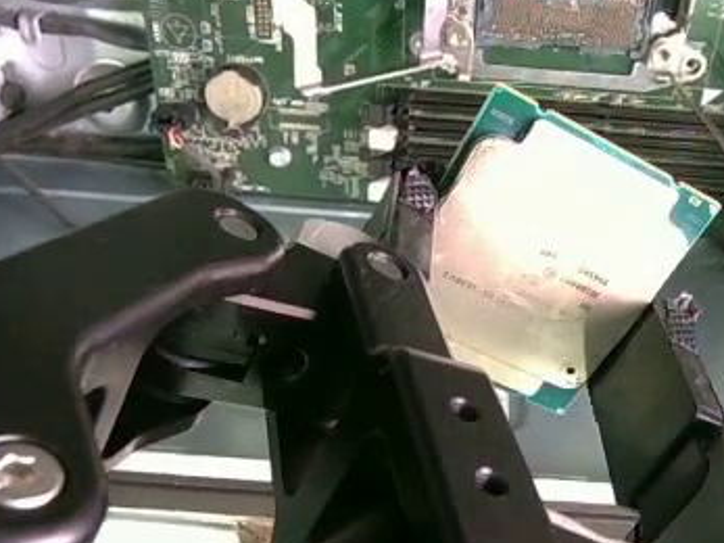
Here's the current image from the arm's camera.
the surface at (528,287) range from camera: 0.15 m
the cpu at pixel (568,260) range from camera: 0.14 m
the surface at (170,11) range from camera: 0.30 m
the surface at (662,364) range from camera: 0.14 m
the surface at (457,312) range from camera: 0.15 m
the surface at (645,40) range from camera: 0.27 m
